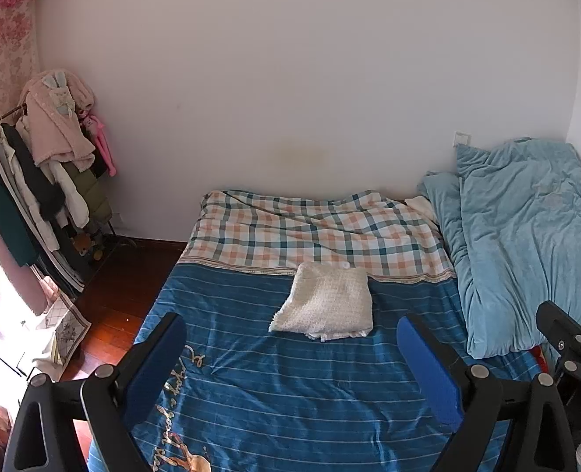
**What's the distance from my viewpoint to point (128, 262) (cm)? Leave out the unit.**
170.4

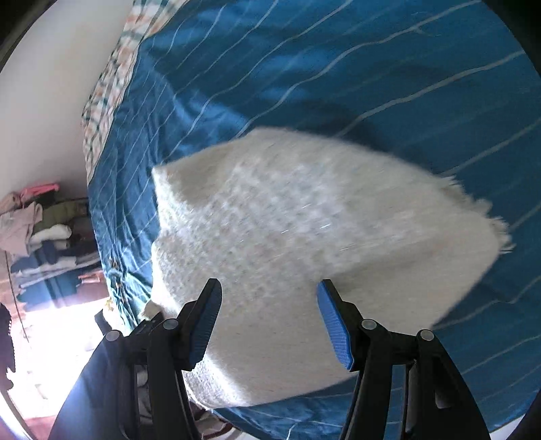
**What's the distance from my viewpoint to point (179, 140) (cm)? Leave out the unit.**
33.8

